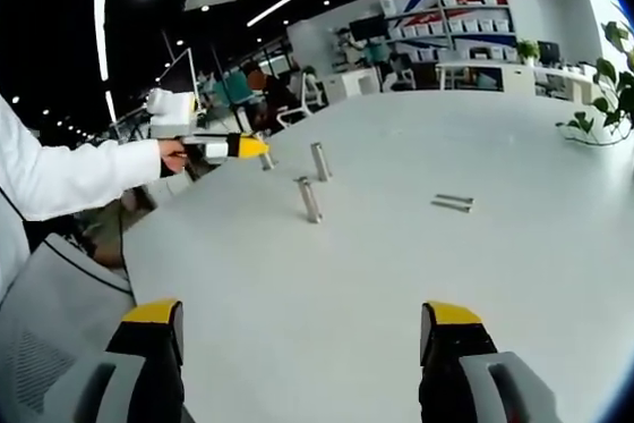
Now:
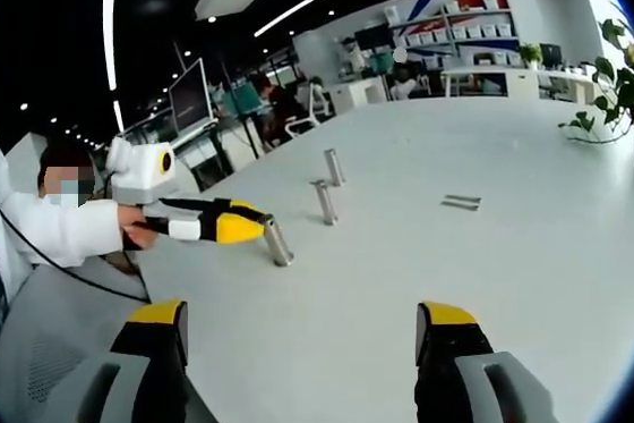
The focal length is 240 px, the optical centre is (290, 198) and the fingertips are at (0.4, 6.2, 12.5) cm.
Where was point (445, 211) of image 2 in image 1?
[436, 211]
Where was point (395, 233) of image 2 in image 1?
[382, 233]
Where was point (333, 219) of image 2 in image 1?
[317, 217]
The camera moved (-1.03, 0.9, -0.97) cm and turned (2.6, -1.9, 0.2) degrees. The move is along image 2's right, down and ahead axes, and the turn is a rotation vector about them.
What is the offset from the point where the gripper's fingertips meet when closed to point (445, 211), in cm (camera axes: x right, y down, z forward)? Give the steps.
Match in image 1: (436, 211)
Lens distortion: too large to triangulate
Depth: about 25.7 cm
Right of the camera: about 19.7 cm
Down from the camera: about 1.7 cm
Offset = (right, down, depth) - fingertips = (19.7, 1.7, 25.7) - (0.4, 6.2, 12.5) = (19.3, -4.5, 13.2) cm
Between the fingers? no
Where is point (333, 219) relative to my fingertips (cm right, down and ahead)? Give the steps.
Match in image 1: (317, 217)
Lens distortion: small
Without the rotation = (317, 217) rotated by (-2.6, 1.9, -0.2) degrees = (325, 228)
Parallax in y = 228 - 219 = 9 px, too small to triangulate
Depth: about 32.4 cm
Right of the camera = (x - centre x) * depth / focal length = (333 - 290) * 32.4 / 240 = 5.8 cm
Down from the camera = (y - centre y) * depth / focal length = (219 - 198) * 32.4 / 240 = 2.8 cm
Offset = (right, down, depth) - fingertips = (5.8, 2.8, 32.4) - (0.4, 6.2, 12.5) = (5.4, -3.4, 19.9) cm
Between the fingers? no
